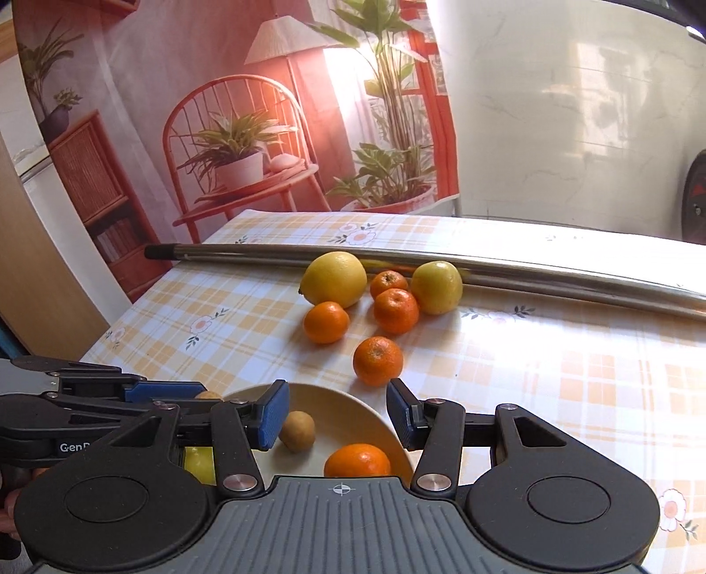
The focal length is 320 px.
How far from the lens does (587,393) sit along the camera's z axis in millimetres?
184

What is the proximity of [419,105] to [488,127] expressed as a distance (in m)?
0.355

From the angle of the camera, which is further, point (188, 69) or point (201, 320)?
point (188, 69)

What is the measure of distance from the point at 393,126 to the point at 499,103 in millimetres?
475

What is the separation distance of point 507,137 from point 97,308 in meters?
1.708

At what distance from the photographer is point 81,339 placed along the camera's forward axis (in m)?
0.957

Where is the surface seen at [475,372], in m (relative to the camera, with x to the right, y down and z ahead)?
(0.105, 0.048, 0.233)

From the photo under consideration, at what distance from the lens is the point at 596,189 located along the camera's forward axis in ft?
3.131

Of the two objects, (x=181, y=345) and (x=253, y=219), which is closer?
(x=181, y=345)

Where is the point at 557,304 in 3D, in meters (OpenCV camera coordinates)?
(0.200, -0.004, 0.253)

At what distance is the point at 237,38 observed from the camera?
2.059 feet

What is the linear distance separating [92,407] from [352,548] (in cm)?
15.2

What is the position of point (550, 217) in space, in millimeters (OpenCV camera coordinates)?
(896, -386, 1142)

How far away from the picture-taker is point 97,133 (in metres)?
0.638

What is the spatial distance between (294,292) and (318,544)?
34.0 cm

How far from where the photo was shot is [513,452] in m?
0.062

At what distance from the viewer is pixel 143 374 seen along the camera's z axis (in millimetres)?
329

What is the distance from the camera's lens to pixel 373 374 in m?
0.234

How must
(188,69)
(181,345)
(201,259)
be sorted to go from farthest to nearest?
(188,69), (201,259), (181,345)

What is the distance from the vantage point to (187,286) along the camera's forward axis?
456 mm

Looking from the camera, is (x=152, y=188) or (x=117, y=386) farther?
(x=152, y=188)

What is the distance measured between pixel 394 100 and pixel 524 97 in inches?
20.94

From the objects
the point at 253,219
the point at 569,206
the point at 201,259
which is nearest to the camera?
the point at 201,259
